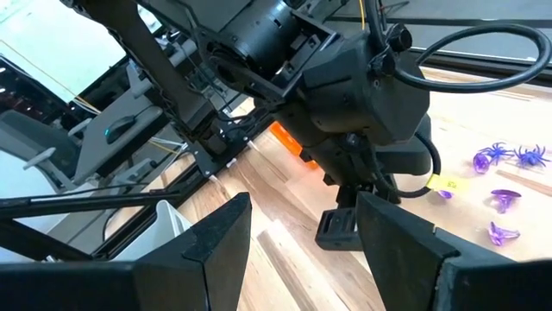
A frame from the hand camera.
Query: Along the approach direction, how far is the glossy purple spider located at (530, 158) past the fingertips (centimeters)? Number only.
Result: 18.4
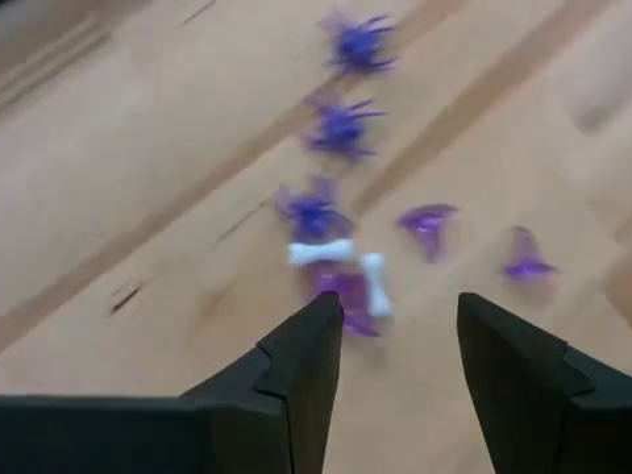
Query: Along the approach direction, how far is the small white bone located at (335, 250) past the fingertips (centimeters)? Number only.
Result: 6.1
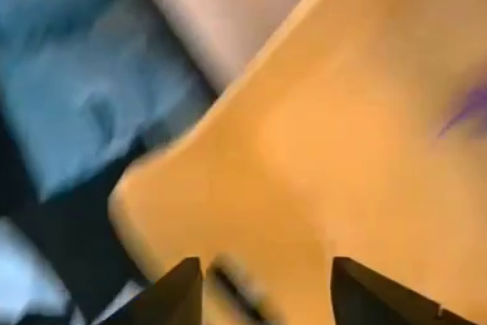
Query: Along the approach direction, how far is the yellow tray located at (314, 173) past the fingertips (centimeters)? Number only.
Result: 8.0
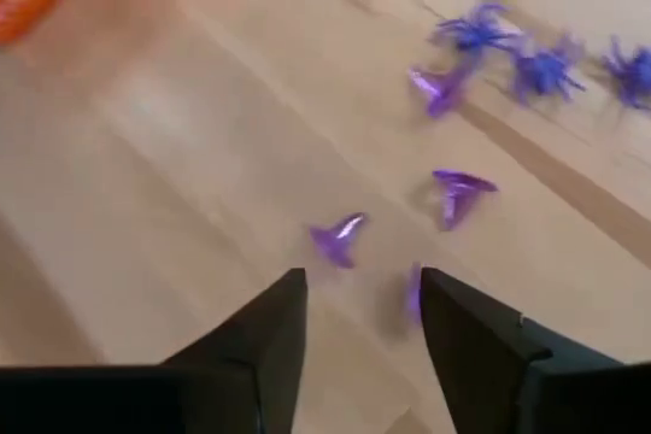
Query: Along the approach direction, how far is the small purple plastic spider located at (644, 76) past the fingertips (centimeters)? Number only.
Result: 6.0
